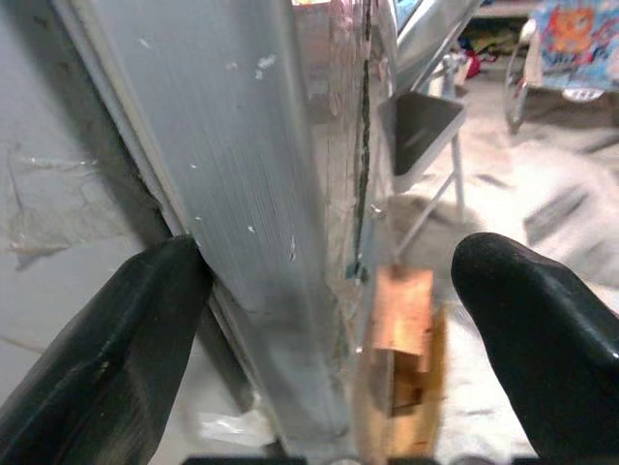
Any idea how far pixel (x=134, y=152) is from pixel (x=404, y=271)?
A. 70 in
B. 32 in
B.
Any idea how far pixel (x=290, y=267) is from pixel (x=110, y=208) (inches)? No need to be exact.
2 in
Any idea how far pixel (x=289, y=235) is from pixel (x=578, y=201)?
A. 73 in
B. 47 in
B.
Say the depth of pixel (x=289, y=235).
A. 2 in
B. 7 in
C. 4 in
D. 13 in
C.
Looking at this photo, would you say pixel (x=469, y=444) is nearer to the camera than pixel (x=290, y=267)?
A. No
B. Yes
A.
